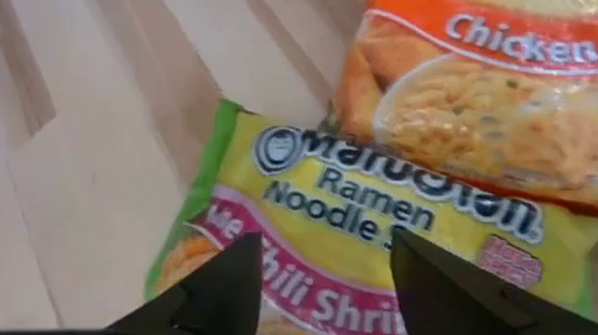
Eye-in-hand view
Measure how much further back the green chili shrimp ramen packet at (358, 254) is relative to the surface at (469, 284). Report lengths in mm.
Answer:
About 48 mm.
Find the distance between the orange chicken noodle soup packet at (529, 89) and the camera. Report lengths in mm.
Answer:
About 125 mm.
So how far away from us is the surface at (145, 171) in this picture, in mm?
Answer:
Its depth is about 205 mm.
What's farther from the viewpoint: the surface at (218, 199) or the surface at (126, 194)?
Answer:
The surface at (126, 194) is the more distant one.
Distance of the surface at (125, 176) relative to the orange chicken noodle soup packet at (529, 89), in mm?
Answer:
About 184 mm, straight-line.
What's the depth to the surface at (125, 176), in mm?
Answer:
It's about 208 mm away.
